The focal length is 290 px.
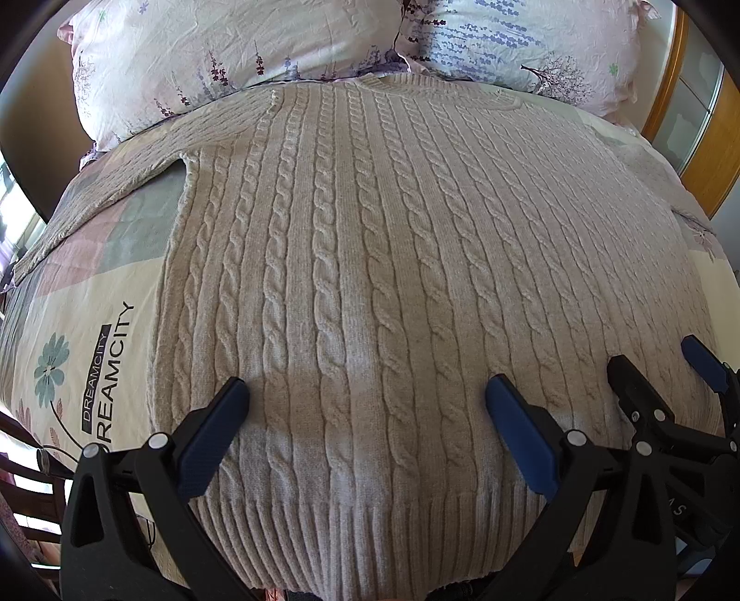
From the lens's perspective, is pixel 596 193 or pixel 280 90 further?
pixel 280 90

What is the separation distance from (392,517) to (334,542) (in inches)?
1.00

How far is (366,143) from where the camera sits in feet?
0.667

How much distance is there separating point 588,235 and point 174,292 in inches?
10.61

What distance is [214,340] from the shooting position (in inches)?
4.86

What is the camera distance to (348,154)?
0.192 m

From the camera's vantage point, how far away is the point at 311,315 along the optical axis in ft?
0.423

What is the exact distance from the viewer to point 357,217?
15.7 centimetres

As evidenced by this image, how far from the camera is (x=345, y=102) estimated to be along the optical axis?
0.254m

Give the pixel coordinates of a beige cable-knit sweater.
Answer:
(370, 260)

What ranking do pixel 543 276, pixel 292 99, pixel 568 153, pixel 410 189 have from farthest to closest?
pixel 292 99 > pixel 568 153 > pixel 410 189 > pixel 543 276

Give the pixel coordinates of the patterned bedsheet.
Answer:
[93,332]

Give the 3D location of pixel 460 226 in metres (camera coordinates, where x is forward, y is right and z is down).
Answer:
(0.154, 0.052, -0.044)

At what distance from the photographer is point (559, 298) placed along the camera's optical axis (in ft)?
0.428

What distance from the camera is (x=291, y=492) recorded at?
9.1 centimetres

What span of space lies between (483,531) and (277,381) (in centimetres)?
10.9

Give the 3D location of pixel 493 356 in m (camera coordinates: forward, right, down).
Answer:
(0.118, 0.056, 0.024)

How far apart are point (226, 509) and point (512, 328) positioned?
154 millimetres

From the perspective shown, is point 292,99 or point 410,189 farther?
point 292,99
